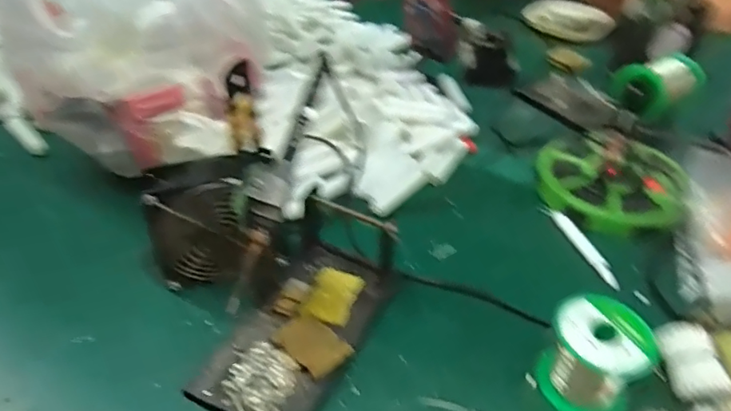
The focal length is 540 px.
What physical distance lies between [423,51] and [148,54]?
43.6cm

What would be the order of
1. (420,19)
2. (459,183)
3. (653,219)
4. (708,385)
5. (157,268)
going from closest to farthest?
(708,385) < (157,268) < (653,219) < (459,183) < (420,19)

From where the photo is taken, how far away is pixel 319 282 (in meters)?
0.505

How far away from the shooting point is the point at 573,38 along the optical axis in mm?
961

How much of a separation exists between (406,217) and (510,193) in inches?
5.40

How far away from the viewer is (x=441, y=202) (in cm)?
62.5

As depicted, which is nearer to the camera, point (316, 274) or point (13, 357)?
point (316, 274)

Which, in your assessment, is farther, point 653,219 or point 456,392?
point 653,219

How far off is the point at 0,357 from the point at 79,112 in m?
0.498

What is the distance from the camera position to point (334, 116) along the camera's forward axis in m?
0.679

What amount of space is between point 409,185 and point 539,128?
8.85 inches

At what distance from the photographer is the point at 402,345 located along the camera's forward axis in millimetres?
472

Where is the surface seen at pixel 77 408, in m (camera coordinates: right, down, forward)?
(-0.451, 0.318, 0.846)

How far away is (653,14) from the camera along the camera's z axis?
2.169 feet

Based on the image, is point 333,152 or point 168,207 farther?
point 333,152

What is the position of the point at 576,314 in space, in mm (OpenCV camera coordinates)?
(160, 83, 412)

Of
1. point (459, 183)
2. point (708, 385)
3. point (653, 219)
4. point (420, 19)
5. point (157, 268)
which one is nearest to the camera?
point (708, 385)

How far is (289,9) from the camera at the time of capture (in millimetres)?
967

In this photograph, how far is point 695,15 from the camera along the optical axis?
2.472 feet

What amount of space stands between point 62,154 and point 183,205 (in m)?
0.271

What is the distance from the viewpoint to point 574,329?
40.7 centimetres

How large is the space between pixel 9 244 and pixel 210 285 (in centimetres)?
39.6

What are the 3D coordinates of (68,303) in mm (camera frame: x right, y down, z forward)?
(-426, 141, 773)
